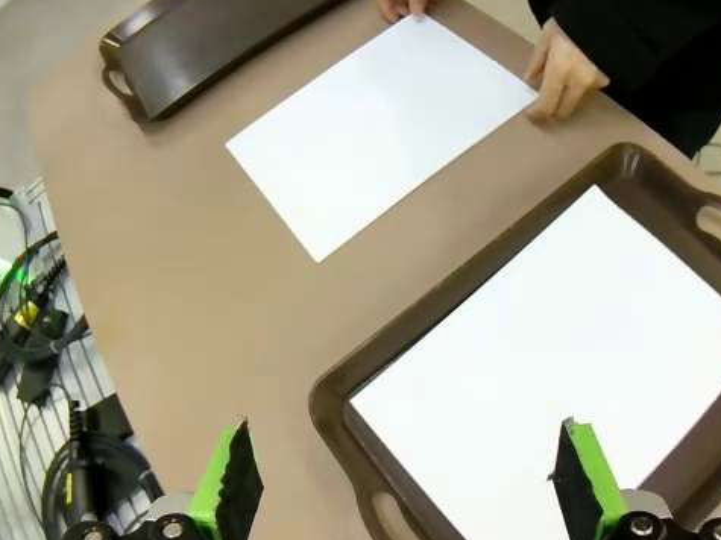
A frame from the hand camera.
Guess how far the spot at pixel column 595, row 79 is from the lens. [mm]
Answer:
446 mm
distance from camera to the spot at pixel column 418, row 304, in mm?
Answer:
457 mm
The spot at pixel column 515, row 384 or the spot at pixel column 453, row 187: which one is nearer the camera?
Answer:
the spot at pixel column 515, row 384
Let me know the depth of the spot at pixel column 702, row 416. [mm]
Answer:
356 mm
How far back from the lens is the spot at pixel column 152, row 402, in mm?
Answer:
513 mm
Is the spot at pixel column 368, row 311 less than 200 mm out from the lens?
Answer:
nope
